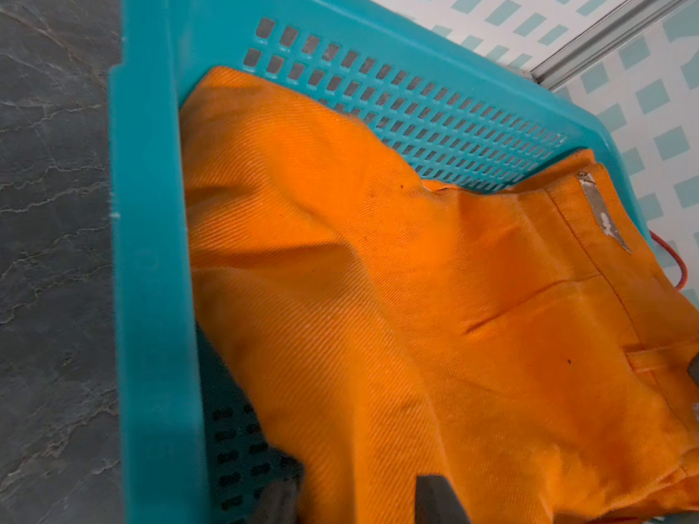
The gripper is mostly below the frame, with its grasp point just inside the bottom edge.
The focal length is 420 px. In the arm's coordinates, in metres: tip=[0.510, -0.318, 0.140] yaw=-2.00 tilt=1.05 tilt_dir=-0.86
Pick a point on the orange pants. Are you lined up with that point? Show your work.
Orange pants: pixel (427, 292)
Going straight down, the gripper lands at: (335, 504)
Offset right in the image: about 0.122 m
Offset up in the image: about 0.104 m
Image right, in the arm's axes = (cos(yaw), sin(yaw)) = (cos(-2.00), sin(-2.00)) = (-0.416, -0.909)
Image up, in the arm's axes = (-sin(yaw), cos(yaw)) = (0.909, -0.416)
Move = offset right * image right + offset up * image up = 0.122 * (-0.416, -0.909) + 0.104 * (0.909, -0.416) = (0.044, -0.154) m
Goal = tip + move = (0.510, -0.318) + (0.044, -0.154) = (0.554, -0.472) m
Distance to move = sqrt(0.044^2 + (-0.154)^2) = 0.160 m
Lined up (within 0.02 m)? 0.160 >= 0.02, so no
